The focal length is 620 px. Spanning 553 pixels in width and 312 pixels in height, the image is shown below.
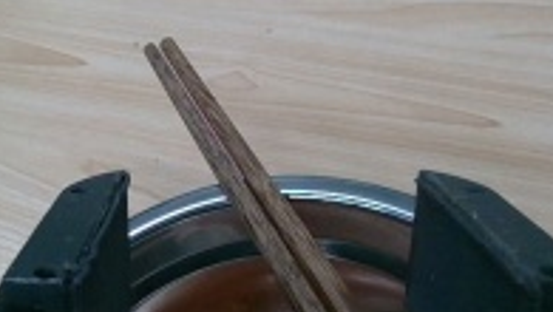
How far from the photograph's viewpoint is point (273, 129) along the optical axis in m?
0.23

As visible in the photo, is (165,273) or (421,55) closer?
(165,273)

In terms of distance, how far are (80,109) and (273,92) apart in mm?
82

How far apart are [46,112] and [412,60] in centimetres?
15.3

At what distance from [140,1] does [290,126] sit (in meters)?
0.12

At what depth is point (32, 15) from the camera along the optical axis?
1.012 feet

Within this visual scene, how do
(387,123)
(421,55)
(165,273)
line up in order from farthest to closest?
1. (421,55)
2. (387,123)
3. (165,273)

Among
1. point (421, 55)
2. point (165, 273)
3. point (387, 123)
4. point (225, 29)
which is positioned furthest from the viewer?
point (225, 29)

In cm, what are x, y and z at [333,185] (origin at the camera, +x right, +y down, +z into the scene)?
(1.3, 0.7, 15.1)

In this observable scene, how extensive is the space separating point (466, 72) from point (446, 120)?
27mm

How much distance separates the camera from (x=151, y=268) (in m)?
0.15

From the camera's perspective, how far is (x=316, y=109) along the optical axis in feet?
0.79

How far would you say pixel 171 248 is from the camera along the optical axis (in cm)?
15.4

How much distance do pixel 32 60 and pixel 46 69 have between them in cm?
1.2

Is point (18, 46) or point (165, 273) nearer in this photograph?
point (165, 273)

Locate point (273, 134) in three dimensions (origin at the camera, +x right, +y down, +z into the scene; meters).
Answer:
(-0.002, -0.008, 0.234)

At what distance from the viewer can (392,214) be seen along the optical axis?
14.0cm

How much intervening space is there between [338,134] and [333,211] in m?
0.09

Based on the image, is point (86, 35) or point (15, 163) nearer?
point (15, 163)

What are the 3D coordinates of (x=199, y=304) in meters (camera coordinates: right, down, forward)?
(-0.021, 0.040, 0.162)

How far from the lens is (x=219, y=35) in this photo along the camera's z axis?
27.7 centimetres

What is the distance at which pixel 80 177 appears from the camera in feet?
0.76

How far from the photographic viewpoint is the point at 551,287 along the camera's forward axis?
0.234ft
